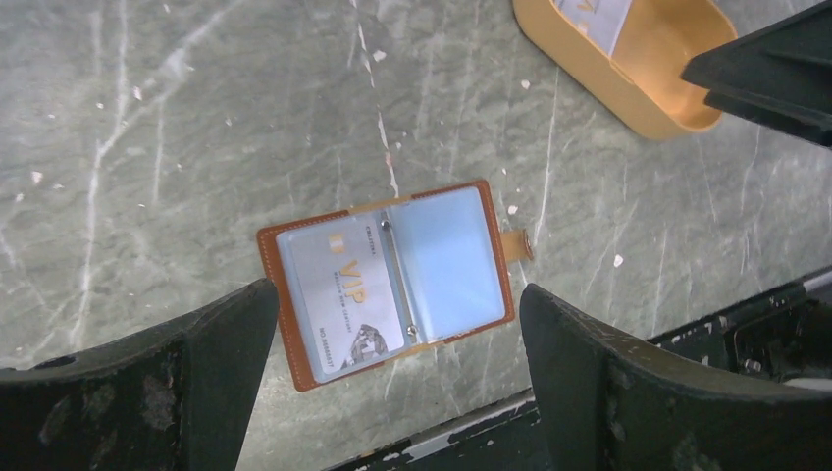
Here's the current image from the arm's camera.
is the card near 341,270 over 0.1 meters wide no
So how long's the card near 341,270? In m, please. Looks like 0.090 meters.
